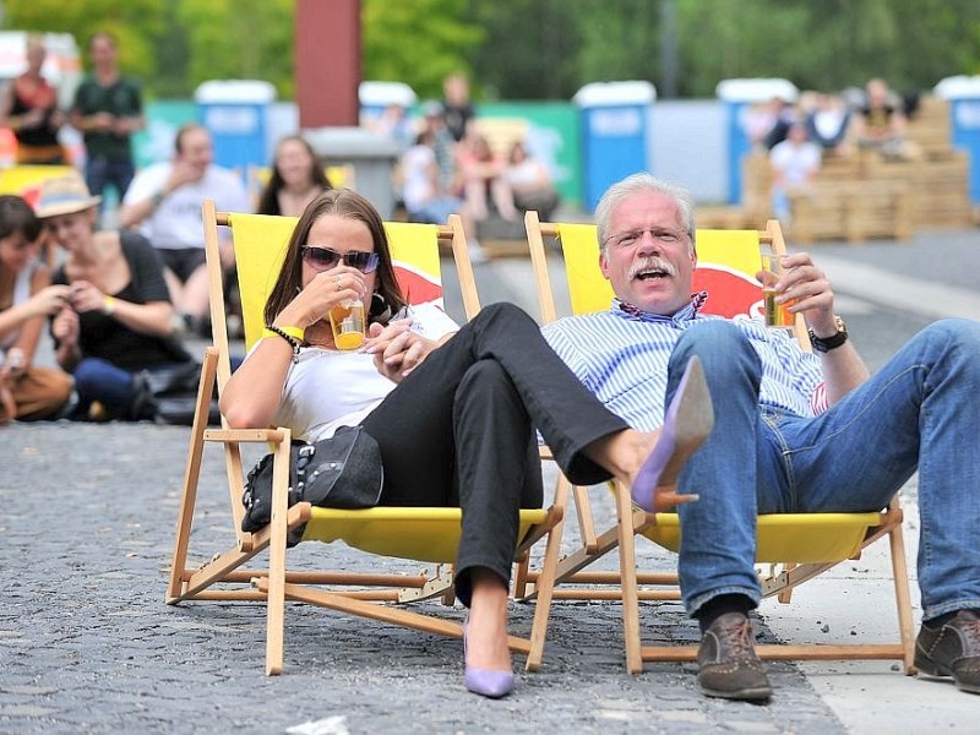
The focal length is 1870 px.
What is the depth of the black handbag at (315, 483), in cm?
419.9
